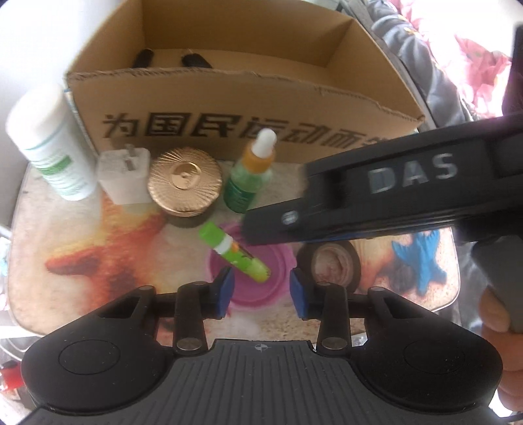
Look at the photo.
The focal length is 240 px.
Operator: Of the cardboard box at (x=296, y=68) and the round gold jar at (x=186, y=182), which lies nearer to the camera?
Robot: The round gold jar.
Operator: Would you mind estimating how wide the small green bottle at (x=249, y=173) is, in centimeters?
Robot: Approx. 2.6 centimeters.
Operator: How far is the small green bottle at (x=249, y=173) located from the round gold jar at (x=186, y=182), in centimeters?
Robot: Approx. 4.9 centimeters.
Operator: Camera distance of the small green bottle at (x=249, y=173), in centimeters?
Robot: Approx. 17.1 centimeters.
